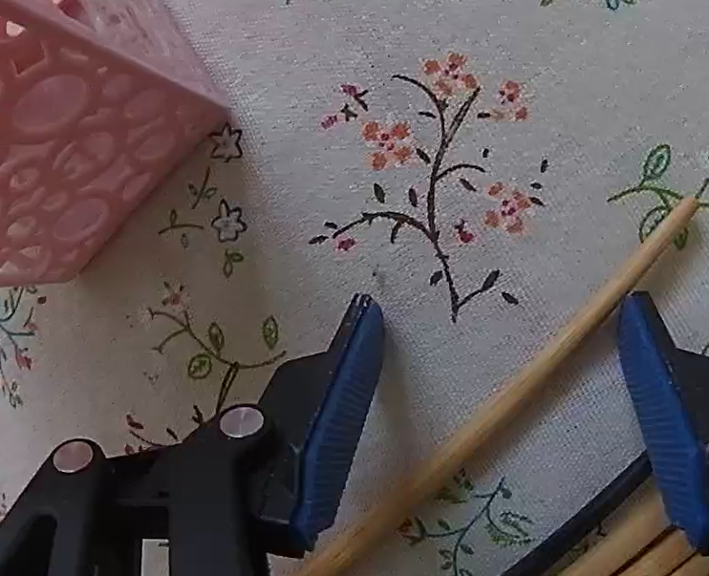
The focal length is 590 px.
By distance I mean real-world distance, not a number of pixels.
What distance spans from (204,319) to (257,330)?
0.047ft

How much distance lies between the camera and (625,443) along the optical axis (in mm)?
118

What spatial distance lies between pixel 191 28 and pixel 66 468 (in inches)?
4.17

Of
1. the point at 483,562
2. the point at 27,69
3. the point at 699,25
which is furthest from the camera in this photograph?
the point at 483,562

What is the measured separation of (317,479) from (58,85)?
7.0 centimetres

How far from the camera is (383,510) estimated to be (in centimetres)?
13.1

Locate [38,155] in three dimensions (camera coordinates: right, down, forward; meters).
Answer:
(-0.056, -0.019, 0.091)

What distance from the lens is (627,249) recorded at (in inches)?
4.46

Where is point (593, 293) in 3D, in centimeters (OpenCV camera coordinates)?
(4.9, 0.2, 11.6)

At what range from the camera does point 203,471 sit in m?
0.080

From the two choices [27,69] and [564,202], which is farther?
[564,202]

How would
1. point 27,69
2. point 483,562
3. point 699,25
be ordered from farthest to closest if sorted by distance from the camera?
point 483,562
point 699,25
point 27,69

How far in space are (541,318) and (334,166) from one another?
0.055 m

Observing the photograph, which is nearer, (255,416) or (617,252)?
(255,416)

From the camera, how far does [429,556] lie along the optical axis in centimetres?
13.2

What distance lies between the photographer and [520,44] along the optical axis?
0.376 ft

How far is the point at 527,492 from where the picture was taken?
12.4 centimetres

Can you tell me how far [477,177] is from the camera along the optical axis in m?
0.120

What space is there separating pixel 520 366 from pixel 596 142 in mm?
50

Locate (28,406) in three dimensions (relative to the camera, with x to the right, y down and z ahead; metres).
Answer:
(-0.103, 0.041, 0.161)

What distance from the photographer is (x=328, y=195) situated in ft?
0.423
